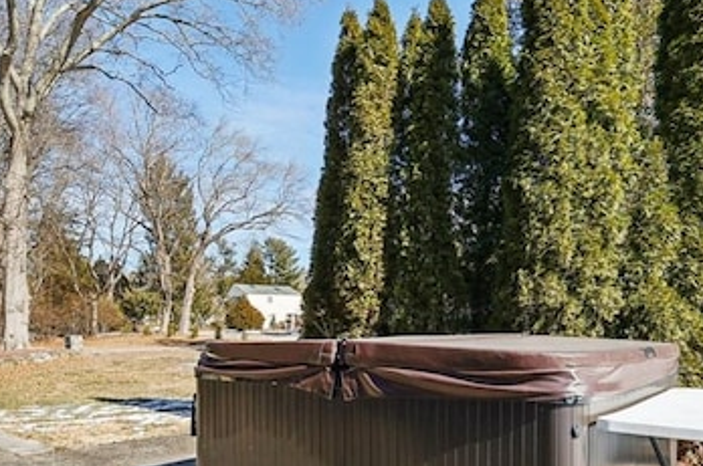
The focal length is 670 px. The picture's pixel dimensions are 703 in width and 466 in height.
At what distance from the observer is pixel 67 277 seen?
2769 centimetres

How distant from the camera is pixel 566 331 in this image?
532 cm

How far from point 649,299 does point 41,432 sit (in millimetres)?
5944

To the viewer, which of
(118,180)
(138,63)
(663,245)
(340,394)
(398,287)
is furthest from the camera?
(118,180)

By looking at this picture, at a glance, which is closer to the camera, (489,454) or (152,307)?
(489,454)

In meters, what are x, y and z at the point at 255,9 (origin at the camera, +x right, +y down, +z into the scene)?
(-2.09, -5.01, 15.93)

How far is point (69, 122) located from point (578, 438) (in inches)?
901

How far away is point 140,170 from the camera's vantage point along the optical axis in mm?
27352

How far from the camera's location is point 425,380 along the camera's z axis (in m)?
3.01

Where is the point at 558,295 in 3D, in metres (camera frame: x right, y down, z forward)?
(1.71, 0.52, 5.35)

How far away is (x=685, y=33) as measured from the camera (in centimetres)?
568

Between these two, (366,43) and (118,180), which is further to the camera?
(118,180)

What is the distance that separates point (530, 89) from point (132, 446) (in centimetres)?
477

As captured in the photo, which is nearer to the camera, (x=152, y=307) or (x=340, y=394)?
(x=340, y=394)

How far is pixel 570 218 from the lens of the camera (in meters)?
5.40

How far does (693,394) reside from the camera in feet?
12.3

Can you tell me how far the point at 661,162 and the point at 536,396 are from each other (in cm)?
363

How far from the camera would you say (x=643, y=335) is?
208 inches

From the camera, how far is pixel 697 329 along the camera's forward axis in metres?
5.22

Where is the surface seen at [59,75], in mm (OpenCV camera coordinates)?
(-6581, -3536, 16479)

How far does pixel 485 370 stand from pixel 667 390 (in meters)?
1.96

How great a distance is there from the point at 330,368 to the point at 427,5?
15.8ft

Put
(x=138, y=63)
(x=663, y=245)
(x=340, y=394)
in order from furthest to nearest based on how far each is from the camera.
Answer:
(x=138, y=63) > (x=663, y=245) > (x=340, y=394)
